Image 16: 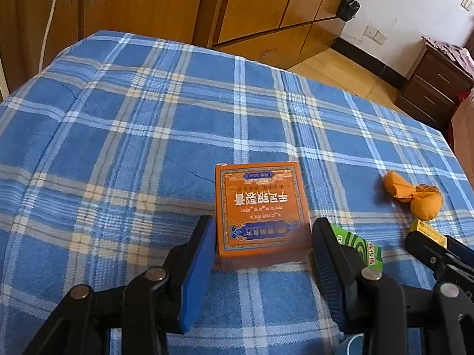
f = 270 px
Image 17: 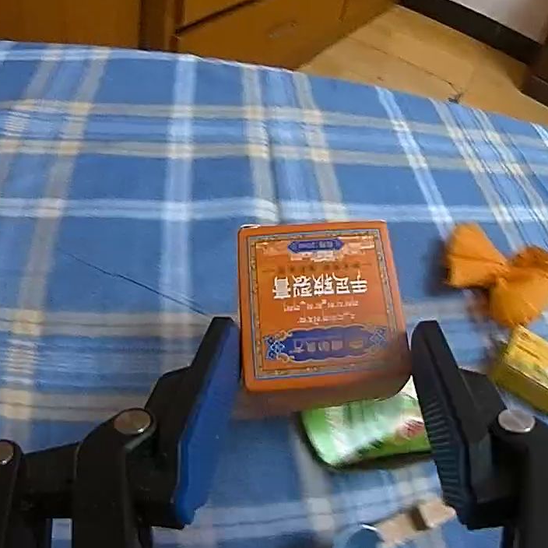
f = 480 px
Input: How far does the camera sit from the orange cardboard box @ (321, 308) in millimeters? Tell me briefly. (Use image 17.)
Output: Estimated at 124 mm.
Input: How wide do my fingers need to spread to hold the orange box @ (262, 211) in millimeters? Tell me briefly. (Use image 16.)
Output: 44 mm, roughly.
